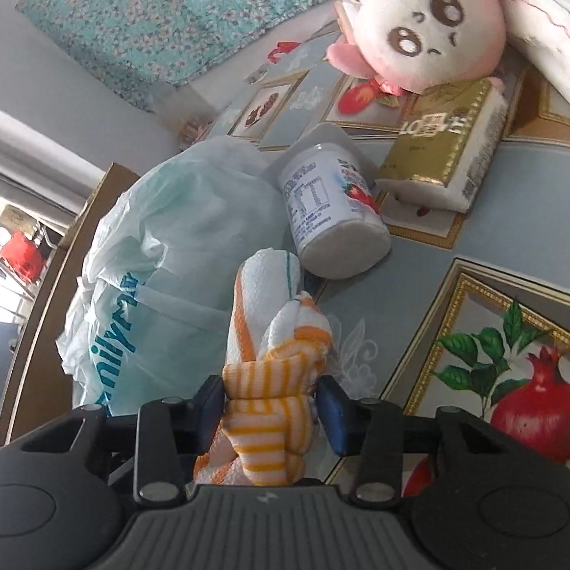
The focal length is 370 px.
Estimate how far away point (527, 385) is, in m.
0.11
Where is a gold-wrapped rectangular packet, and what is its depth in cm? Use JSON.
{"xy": [444, 147], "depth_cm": 15.3}
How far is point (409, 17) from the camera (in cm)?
14.3
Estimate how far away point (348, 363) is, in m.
0.18
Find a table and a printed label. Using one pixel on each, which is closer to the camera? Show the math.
Table: pixel (557, 255), depth ≈ 11.4 cm
Printed label: pixel (331, 211), depth ≈ 17.3 cm
Compare the depths: 11.4 < 17.3
Closer to the camera: table
